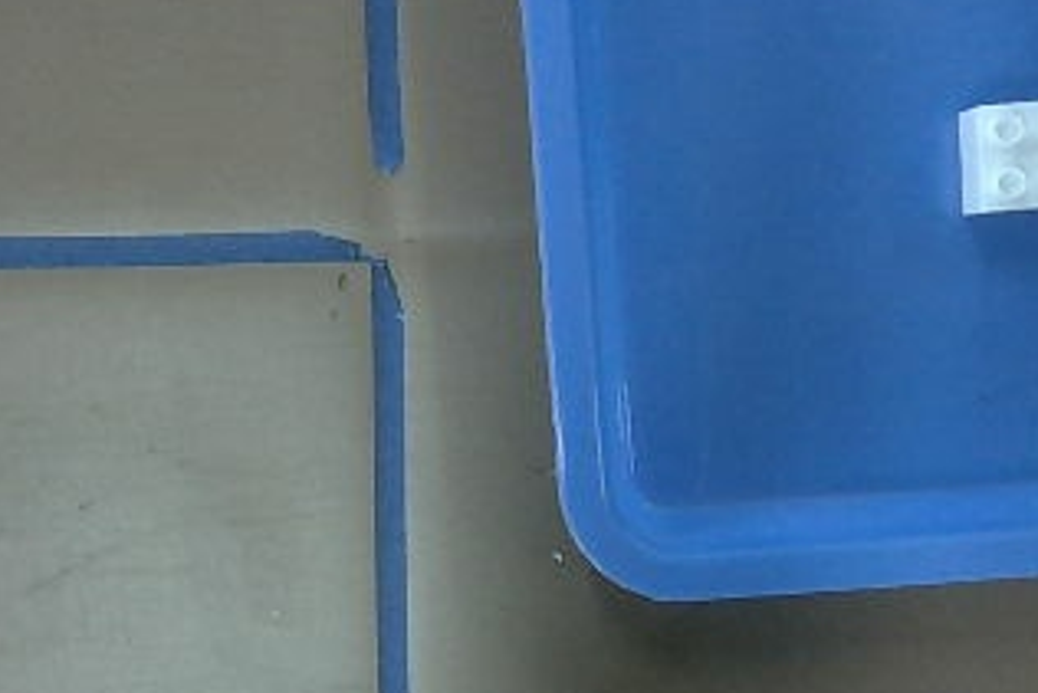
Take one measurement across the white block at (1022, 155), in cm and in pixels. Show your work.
Real size ~ 3.1 cm
Edges: (1019, 104), (1026, 209)
Size in pixels = sqrt((1026 - 1019)**2 + (209 - 104)**2) = 105 px
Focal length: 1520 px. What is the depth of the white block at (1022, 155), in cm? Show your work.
Distance from the camera = focal length * real size / size in pixels = 1520 * 3.1 / 105 = 44.9 cm
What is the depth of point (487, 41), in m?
0.480
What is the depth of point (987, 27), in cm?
47.3
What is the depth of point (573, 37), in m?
0.450
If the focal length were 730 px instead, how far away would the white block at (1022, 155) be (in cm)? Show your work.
Distance from the camera = focal length * real size / size in pixels = 730 * 3.1 / 105 = 21.6 cm
